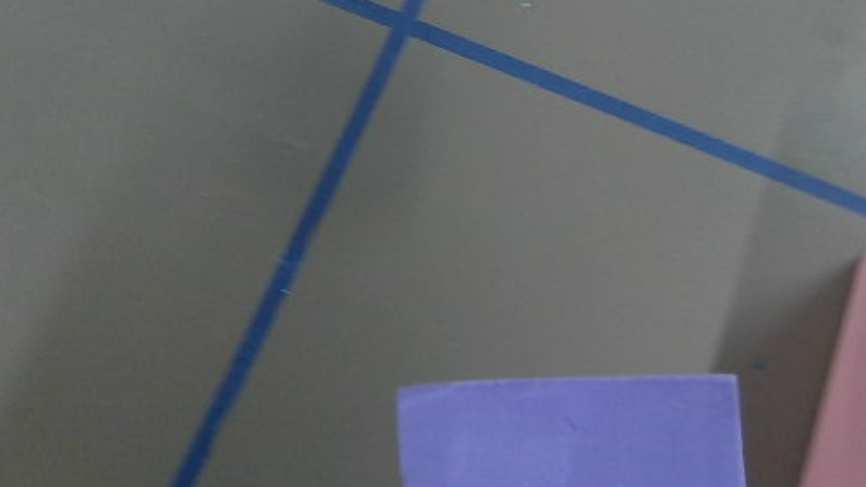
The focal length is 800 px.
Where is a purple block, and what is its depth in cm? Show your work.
Position in the image: (546, 470)
Edge pixels: (402, 469), (741, 469)
Apparent size = 741 - 402 = 339 px
Real size: about 5.5 cm
Distance from the camera = focal length * real size / apparent size = 800 * 5.5 / 339 = 13.0 cm
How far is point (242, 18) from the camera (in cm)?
41.3
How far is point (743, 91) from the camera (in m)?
0.434
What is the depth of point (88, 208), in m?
0.384
